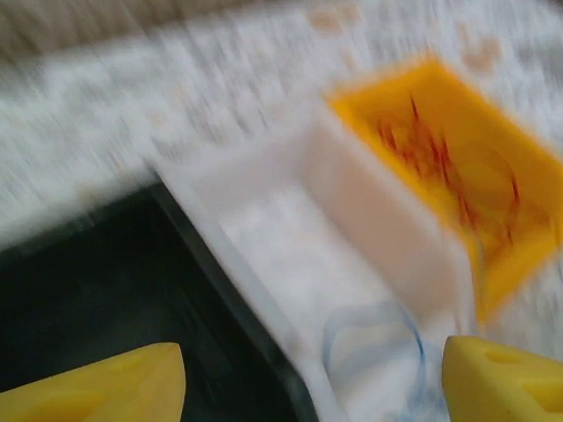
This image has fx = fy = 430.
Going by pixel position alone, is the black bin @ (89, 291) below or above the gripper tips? Above
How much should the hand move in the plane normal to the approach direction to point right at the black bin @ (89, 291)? Left 138 millimetres, down 97 millimetres
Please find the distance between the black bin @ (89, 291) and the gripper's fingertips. About 226 millimetres
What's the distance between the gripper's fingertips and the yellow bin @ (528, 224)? About 299 millimetres
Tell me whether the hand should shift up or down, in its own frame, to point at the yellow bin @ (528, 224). Down
